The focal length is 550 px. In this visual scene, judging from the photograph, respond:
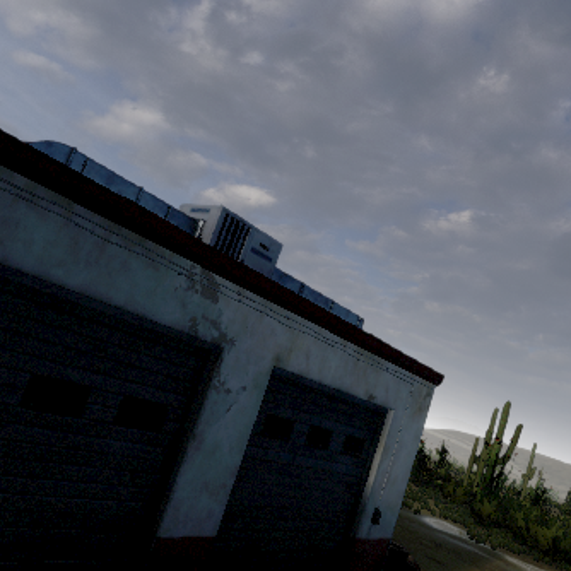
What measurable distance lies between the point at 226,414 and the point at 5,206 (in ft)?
12.2

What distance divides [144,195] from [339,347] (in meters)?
3.78

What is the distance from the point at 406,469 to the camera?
10.9 metres

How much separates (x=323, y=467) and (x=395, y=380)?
2.16m

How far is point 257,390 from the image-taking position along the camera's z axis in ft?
24.6

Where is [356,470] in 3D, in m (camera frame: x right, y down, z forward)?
(1.28, 3.36, 9.90)

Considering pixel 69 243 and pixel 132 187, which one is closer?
pixel 69 243

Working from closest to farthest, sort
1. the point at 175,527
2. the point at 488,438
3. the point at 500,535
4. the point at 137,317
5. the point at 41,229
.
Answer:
1. the point at 41,229
2. the point at 137,317
3. the point at 175,527
4. the point at 500,535
5. the point at 488,438

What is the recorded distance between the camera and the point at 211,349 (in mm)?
6949

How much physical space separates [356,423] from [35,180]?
6.80 meters

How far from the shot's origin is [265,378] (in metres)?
7.59

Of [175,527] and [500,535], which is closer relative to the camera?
[175,527]

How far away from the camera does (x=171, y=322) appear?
632 centimetres

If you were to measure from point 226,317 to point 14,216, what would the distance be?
279 cm

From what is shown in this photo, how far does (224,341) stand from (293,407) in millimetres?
2040

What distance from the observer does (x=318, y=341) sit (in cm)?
834

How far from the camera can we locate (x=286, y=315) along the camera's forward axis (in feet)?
25.3

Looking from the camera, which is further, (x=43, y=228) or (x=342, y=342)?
(x=342, y=342)

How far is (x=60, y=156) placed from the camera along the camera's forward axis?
6.38 m

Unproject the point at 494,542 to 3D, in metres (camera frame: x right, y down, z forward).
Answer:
(8.80, 10.81, 22.87)

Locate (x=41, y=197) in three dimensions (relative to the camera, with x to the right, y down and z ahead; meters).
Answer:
(-2.24, -0.81, 5.06)

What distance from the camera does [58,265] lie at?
5.28 meters

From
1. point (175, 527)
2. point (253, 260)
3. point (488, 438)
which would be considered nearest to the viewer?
point (175, 527)
